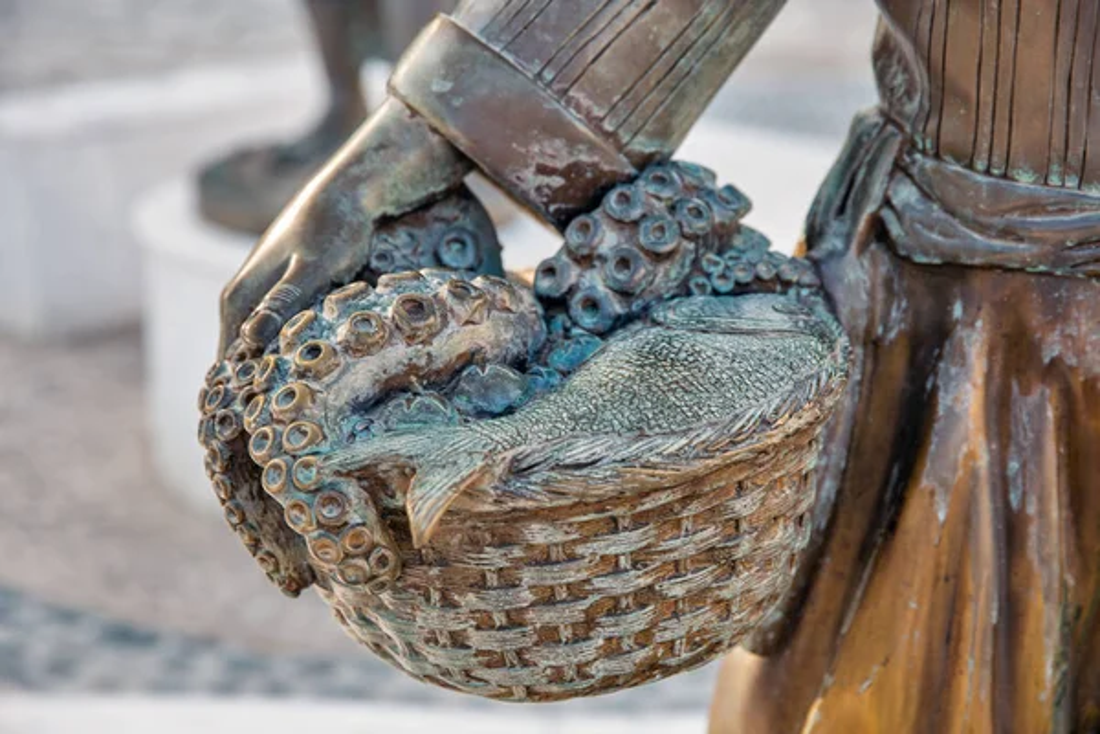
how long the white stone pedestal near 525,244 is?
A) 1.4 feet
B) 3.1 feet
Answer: B) 3.1 feet
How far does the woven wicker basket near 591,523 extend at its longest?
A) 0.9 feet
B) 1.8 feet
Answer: A) 0.9 feet
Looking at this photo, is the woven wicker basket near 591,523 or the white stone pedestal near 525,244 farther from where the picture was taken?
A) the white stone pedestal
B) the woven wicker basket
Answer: A) the white stone pedestal
